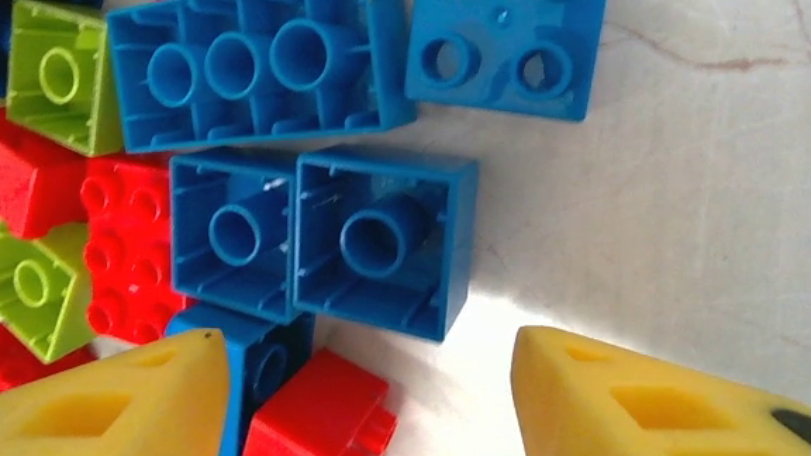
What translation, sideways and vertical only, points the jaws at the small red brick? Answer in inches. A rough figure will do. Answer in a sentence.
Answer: Along its own axes, the gripper should go toward the small red brick by 0 inches left and 1 inch down.
